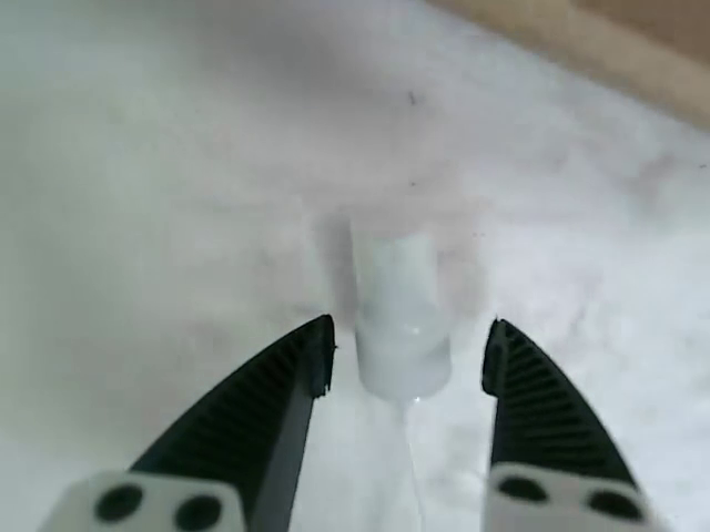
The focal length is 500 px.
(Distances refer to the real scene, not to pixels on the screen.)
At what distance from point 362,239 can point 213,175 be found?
0.042 metres

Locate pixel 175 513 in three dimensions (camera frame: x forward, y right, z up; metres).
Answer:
(0.071, -0.027, -0.035)

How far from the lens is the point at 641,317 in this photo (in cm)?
14.6

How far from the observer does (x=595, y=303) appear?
144 mm

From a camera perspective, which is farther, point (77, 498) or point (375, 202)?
point (375, 202)

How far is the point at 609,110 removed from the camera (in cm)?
11.9

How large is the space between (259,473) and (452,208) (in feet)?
0.265

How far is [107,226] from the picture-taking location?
0.135 m

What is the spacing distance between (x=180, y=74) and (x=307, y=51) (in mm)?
31

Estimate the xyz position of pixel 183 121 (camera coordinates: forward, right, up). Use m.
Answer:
(0.123, -0.044, 0.035)

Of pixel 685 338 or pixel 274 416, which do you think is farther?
pixel 685 338

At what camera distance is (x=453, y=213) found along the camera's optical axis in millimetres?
133

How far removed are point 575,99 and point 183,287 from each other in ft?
0.374

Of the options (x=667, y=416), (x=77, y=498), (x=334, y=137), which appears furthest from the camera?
(x=667, y=416)

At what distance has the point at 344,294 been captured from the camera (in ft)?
0.474

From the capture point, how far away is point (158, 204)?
132 millimetres

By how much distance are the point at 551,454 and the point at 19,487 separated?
0.188 metres

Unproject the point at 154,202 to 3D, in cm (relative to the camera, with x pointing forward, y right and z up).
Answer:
(13.2, -5.5, 1.7)

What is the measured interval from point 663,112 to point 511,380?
73 millimetres

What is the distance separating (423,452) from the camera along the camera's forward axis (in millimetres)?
170

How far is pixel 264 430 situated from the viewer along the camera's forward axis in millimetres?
94

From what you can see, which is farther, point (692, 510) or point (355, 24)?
point (692, 510)

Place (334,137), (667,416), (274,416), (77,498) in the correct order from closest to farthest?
(77,498)
(274,416)
(334,137)
(667,416)
